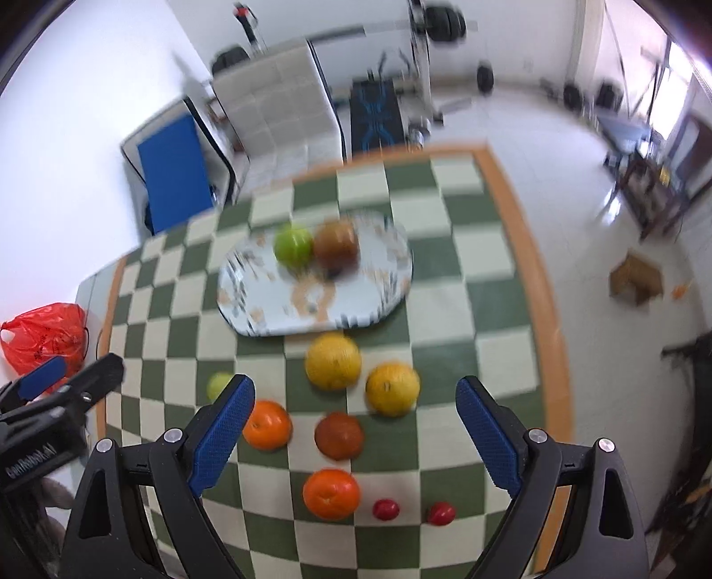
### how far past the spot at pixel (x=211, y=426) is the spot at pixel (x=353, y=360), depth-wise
It's 20.5 cm farther away.

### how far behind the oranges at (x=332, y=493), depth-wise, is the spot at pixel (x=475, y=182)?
Around 14.3 cm, I think.

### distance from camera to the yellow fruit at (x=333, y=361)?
I'd say 27.4 cm.

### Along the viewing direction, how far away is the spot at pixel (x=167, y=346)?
I'd estimate 39.5 cm.

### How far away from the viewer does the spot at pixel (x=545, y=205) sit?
Approximately 110.2 cm.

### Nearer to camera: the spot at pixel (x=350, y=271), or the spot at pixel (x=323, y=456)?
That would be the spot at pixel (x=323, y=456).

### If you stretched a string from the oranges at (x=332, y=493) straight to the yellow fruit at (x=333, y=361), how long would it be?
Around 14.4 cm, point to point.

